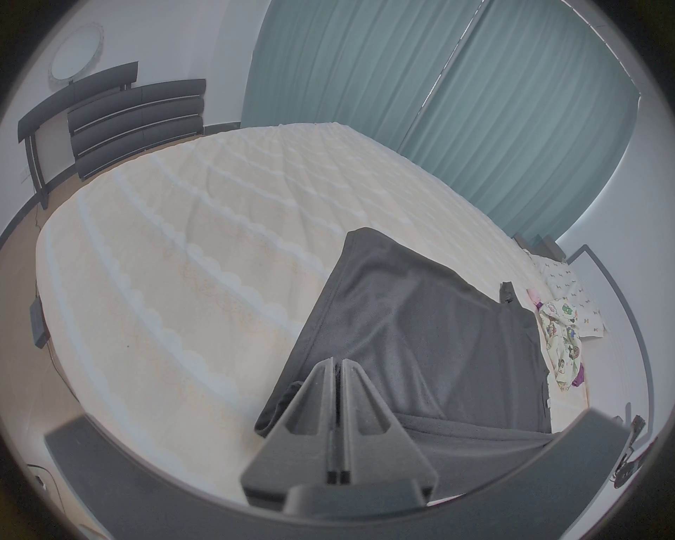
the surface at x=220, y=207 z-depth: 22.0 centimetres
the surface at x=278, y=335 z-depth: 15.4 centimetres
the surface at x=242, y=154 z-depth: 33.2 centimetres
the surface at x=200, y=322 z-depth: 13.2 centimetres
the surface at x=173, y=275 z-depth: 14.3 centimetres
